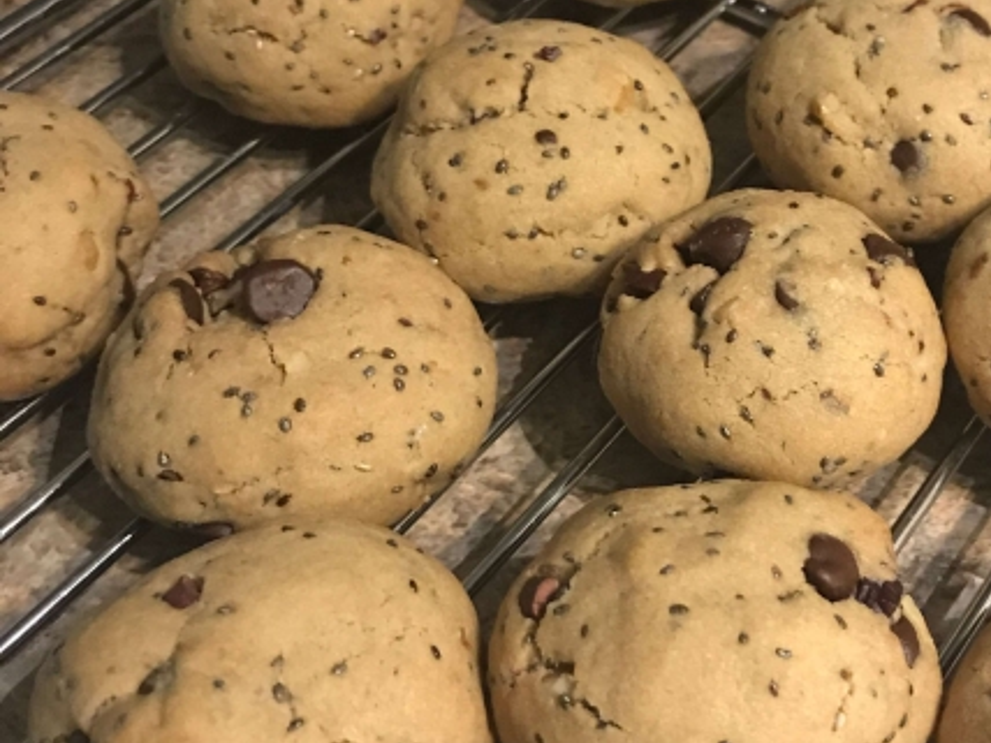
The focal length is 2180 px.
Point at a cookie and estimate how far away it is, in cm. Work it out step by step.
Position in the image: (716, 674)
Edges: (489, 674), (938, 674)
Size in pixels = 938 - 489 = 449 px
True size ≈ 5.0 cm
Distance = focal length · true size / size in pixels = 2180 · 5.0 / 449 = 24.3 cm
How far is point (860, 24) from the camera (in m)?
0.302
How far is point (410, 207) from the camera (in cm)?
29.2
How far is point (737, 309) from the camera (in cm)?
27.0
